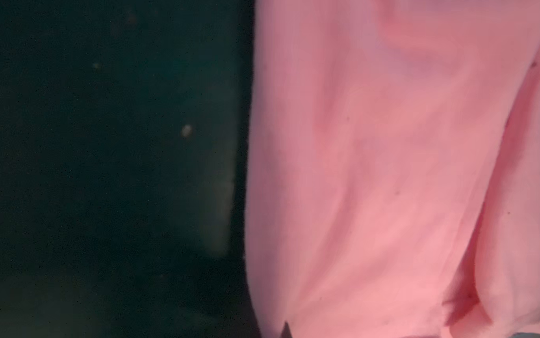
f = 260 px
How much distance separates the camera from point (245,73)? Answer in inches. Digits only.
2.7
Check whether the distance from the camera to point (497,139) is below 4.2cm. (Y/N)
N.
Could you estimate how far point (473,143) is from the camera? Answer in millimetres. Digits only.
98
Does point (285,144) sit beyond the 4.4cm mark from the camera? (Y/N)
Y.
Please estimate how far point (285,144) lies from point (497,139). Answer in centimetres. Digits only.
8.8
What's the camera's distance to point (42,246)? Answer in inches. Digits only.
2.6
